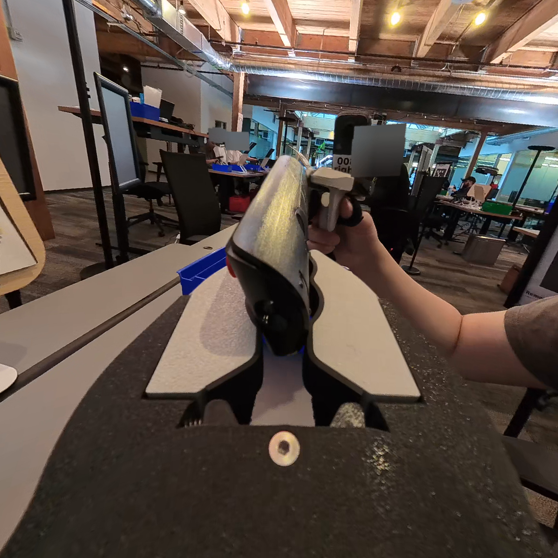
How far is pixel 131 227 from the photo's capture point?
3.202 meters

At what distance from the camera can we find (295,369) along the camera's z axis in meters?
0.409

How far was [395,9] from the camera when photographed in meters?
3.732

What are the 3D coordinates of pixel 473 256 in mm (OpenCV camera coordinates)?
(2872, -331, 3652)

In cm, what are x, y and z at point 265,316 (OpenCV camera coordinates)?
(-0.4, 1.1, 7.6)

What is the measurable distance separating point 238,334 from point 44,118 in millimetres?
5714

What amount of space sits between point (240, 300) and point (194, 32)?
237.49 inches

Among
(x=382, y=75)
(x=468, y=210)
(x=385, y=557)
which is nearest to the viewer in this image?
(x=385, y=557)

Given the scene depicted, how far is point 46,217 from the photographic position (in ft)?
8.107

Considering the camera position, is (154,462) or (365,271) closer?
(154,462)

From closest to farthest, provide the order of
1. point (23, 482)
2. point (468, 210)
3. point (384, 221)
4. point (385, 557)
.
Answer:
point (385, 557) < point (23, 482) < point (384, 221) < point (468, 210)

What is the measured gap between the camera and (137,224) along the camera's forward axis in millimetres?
3307

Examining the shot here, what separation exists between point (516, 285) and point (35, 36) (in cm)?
604.3

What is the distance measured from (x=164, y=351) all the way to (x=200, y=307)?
0.064 ft

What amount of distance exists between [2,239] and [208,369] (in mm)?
371

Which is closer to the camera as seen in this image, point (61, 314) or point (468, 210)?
point (61, 314)

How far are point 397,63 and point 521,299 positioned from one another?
5.890m

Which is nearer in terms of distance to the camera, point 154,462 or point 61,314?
point 154,462

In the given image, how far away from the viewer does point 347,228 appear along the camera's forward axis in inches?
12.55

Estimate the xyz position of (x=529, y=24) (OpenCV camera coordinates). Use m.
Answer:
(3.517, -3.571, 3.328)

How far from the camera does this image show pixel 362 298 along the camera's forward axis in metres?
0.095

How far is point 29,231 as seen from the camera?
1.055ft

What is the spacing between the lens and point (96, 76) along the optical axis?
66.8 centimetres
